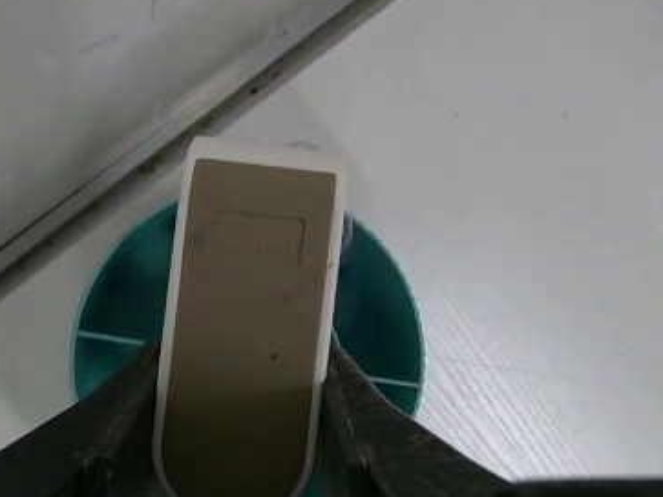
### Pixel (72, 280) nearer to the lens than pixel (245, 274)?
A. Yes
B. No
B

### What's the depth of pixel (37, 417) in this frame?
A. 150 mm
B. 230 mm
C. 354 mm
C

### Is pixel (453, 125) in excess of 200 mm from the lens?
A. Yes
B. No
A

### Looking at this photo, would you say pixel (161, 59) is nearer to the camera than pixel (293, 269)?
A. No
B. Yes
A

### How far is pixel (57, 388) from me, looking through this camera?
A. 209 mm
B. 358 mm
B

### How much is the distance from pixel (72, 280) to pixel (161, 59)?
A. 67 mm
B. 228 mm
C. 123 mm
C

